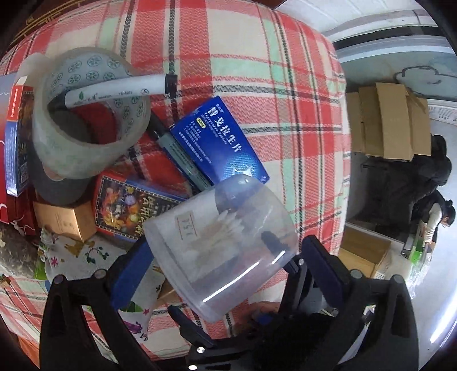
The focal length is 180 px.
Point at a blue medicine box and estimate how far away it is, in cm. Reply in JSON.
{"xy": [220, 143], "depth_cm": 15.9}
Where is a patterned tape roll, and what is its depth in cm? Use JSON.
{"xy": [88, 114], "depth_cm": 10.8}
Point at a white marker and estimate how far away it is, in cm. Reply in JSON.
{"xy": [120, 91], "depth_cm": 9.0}
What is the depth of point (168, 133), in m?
0.14
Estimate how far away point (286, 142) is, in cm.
21.2
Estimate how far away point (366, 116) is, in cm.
61.0
